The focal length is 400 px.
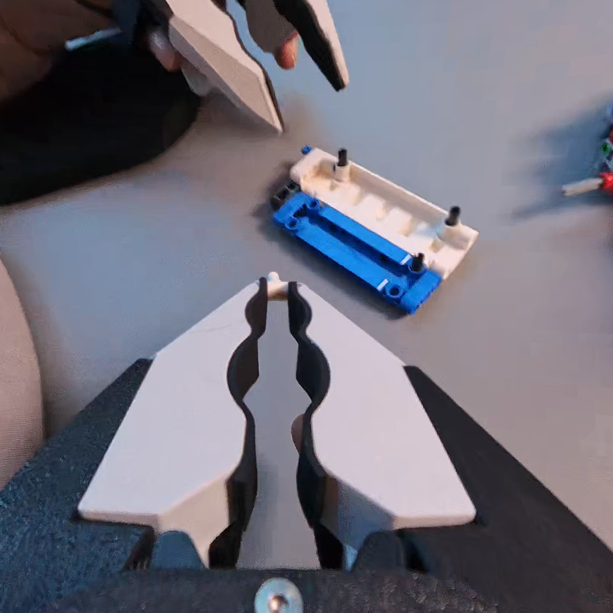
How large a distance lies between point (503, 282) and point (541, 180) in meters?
0.058

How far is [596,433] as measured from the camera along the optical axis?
0.157 meters

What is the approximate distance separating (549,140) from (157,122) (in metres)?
0.223

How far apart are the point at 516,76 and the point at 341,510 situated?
0.254 metres

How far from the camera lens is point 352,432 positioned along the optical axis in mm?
77

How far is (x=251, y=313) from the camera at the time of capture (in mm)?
116

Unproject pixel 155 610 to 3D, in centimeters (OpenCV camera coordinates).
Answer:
(-1.8, 3.7, 4.6)

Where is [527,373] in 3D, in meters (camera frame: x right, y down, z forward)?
(0.090, 0.028, 0.171)

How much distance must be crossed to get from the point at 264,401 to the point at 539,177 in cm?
17.1

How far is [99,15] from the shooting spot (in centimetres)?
24.5

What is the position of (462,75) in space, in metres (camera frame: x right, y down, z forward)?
(0.088, -0.131, 0.243)

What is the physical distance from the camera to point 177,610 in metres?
0.046

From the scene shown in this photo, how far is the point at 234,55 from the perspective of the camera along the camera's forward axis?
0.183 metres

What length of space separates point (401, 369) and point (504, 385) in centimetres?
9.8

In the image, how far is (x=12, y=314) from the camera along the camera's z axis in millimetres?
210

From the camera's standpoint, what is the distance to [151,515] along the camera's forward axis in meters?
0.060

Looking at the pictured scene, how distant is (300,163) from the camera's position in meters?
0.219
